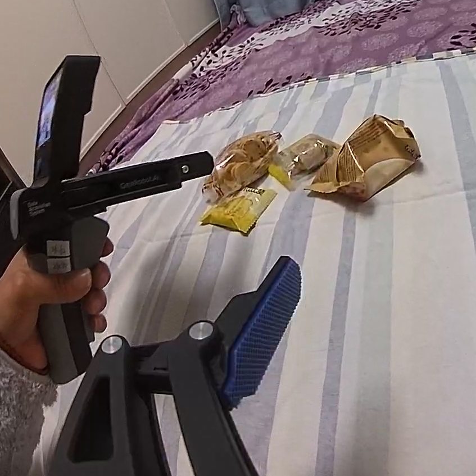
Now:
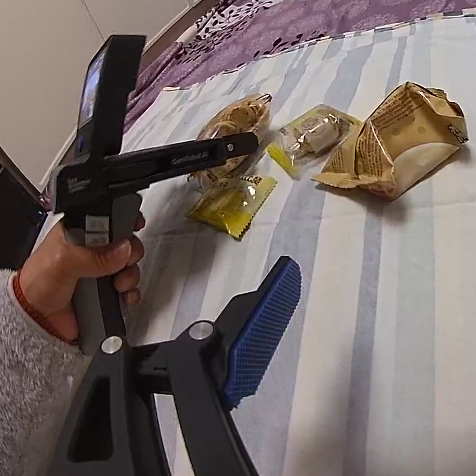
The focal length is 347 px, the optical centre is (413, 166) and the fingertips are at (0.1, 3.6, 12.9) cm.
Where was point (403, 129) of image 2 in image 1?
[372, 149]
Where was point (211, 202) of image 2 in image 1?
[223, 208]
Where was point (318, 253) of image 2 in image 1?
[308, 243]
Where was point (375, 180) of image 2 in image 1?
[350, 183]
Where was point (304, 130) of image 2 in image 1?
[298, 152]
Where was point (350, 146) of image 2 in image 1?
[333, 162]
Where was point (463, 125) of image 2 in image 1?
[416, 145]
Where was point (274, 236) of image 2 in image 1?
[274, 233]
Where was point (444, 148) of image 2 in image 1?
[402, 162]
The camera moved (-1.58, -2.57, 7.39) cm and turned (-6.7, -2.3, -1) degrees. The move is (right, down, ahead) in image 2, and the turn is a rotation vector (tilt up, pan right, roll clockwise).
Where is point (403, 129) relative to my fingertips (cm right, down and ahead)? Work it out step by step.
Match in image 1: (372, 149)
Lens distortion: small
Corrected for the turn = (372, 149) rotated by (6.7, 2.3, 1) degrees = (386, 107)
Shift in y = 107 - 129 = -22 px
Pixels from centre = 107 - 166 = -59 px
Depth = (focal length * move down - pixels from centre * move ahead) / shift = (347 * (-2.57) - (-59) * 7.39) / (-22) = (-891.79 - (-436.01)) / (-22) = -455.78 / (-22) = 20.7 cm
Right of the camera = (x - centre x) * depth / focal length = (403 - 413) * 20.7 / 347 = -0.6 cm
Down from the camera = (y - centre y) * depth / focal length = (129 - 166) * 20.7 / 347 = -2.2 cm
Offset = (right, down, depth) - fingertips = (-0.6, -2.2, 20.7) - (0.1, 3.6, 12.9) = (-0.7, -5.8, 7.8) cm
Would closing now pinch that exact spot? no
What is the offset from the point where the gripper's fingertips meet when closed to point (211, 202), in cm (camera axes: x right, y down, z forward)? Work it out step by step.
Match in image 1: (223, 208)
Lens distortion: significant, but it mostly cancels in the depth
Corrected for the turn = (223, 208) rotated by (6.7, 2.3, 1) degrees = (242, 164)
Shift in y = 164 - 202 = -38 px
Pixels from centre = 164 - 166 = -2 px
Depth = (focal length * move down - pixels from centre * move ahead) / shift = (347 * (-2.57) - (-2) * 7.39) / (-38) = (-891.79 - (-14.78)) / (-38) = -877.01 / (-38) = 23.1 cm
Right of the camera ~ -15.4 cm
Down from the camera ~ 2.7 cm
Offset = (right, down, depth) - fingertips = (-15.4, 2.7, 23.1) - (0.1, 3.6, 12.9) = (-15.5, -0.9, 10.2) cm
Would closing now pinch that exact spot? no
